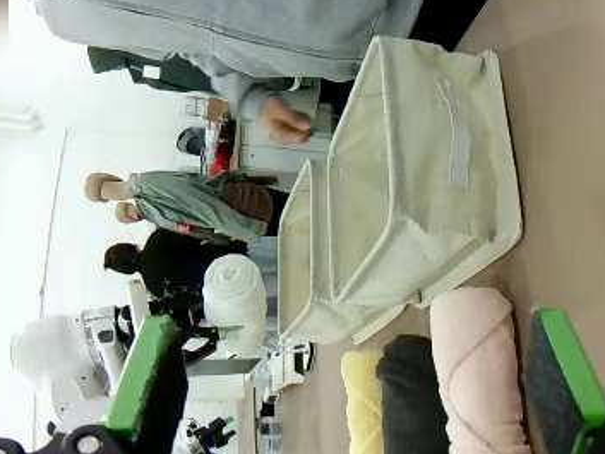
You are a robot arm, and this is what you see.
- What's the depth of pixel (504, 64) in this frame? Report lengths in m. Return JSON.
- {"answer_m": 0.596}
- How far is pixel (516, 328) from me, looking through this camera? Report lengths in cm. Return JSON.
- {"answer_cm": 55.4}
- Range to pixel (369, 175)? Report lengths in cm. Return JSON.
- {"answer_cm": 83.6}
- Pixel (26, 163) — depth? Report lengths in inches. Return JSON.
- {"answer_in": 188.0}
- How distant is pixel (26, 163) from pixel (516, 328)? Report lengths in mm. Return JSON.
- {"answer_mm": 4930}
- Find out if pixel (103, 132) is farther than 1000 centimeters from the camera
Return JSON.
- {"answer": false}
